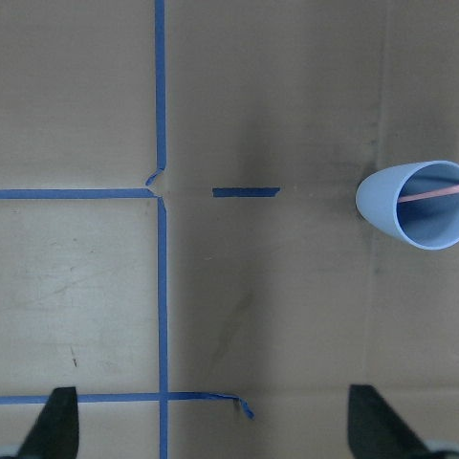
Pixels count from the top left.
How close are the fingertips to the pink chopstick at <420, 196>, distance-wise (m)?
0.37 meters
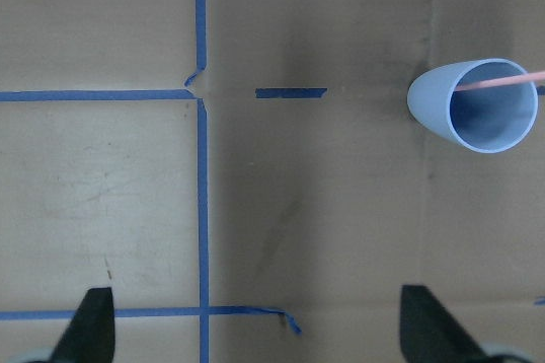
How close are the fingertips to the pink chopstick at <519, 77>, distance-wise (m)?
0.33 meters
